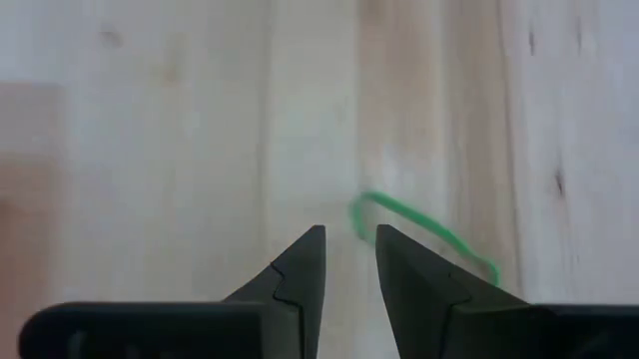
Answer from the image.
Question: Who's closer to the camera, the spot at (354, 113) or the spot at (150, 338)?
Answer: The spot at (150, 338)

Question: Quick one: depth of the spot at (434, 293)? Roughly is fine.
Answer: 64 mm

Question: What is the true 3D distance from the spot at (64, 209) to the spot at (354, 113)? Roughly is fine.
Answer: 146 mm

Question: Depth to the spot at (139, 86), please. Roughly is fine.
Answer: 161 mm

